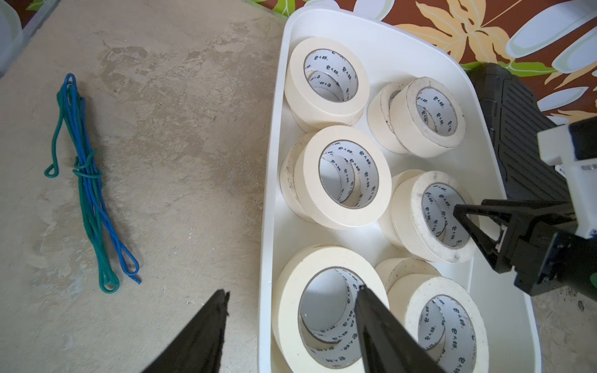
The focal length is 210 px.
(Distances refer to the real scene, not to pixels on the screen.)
<question>How far from the spot at x=516, y=132 is the spot at x=185, y=14?</question>
<answer>59.1 cm</answer>
<question>Which of these two is further from the camera: the spot at x=100, y=343, the spot at x=516, y=132?</question>
<answer>the spot at x=516, y=132</answer>
<question>What's the camera depth reading for the spot at x=214, y=243?</question>
<answer>25.3 cm</answer>
<question>What is the depth value of the spot at x=185, y=14?</question>
<answer>33.0 cm</answer>
<question>Which one is less deep in the scene, the spot at x=312, y=142 or the spot at x=475, y=98?</question>
<answer>the spot at x=312, y=142</answer>
<question>Is the spot at x=262, y=263 less than 10 cm out from the lens? Write 1 for yes and 0 for no.</question>
<answer>0</answer>
